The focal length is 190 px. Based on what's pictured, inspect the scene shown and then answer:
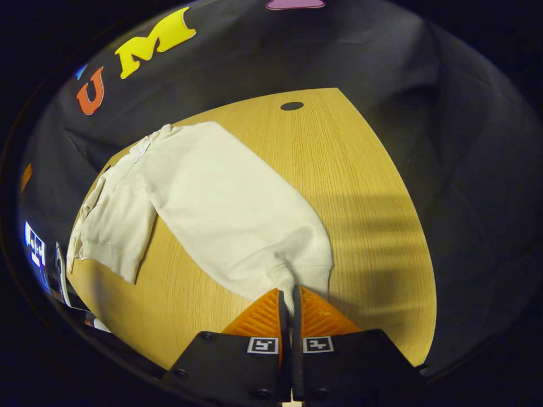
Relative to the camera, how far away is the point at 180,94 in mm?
456

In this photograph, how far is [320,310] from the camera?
0.322ft

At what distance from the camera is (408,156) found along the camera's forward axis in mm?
506

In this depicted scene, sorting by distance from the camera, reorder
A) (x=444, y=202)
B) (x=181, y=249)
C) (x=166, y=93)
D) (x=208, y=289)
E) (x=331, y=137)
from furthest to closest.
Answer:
(x=166, y=93)
(x=444, y=202)
(x=331, y=137)
(x=181, y=249)
(x=208, y=289)

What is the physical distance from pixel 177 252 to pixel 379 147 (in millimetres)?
338

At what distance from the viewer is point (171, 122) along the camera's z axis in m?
0.564

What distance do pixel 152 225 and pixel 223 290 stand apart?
181 millimetres

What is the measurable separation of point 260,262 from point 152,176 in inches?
12.09

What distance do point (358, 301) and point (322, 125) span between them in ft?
1.027

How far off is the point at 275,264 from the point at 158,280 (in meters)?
0.173

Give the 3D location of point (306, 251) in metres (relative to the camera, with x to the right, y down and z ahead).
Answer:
(0.033, 0.053, 0.167)

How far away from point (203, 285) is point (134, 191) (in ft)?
0.951

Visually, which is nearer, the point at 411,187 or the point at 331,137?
the point at 331,137

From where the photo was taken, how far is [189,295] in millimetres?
169

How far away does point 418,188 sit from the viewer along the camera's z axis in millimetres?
478

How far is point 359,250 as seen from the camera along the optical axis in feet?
0.515

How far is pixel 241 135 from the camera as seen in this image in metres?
0.331

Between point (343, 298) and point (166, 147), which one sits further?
point (166, 147)

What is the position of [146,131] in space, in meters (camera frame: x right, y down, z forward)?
(-0.549, -0.348, 0.585)

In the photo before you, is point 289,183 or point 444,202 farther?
point 444,202

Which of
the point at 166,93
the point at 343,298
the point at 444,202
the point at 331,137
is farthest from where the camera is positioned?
the point at 166,93

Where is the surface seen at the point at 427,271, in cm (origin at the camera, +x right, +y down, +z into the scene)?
(15.6, 7.9, 12.0)

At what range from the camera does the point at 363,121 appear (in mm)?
284
